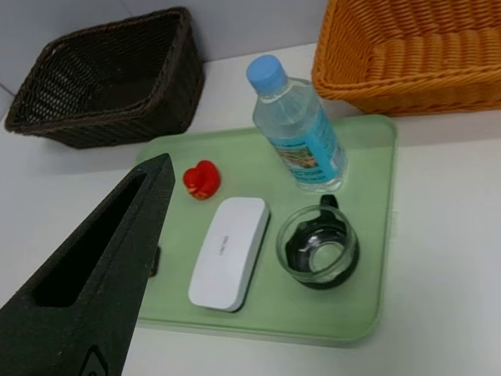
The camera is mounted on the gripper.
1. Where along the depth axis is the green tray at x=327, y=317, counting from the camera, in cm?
43.6 cm
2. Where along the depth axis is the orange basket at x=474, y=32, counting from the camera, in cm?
55.9 cm
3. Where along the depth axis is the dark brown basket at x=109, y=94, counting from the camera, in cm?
77.7 cm
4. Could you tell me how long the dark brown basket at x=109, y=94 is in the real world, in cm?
29.8 cm
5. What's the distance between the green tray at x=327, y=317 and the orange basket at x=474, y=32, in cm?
38.6 cm
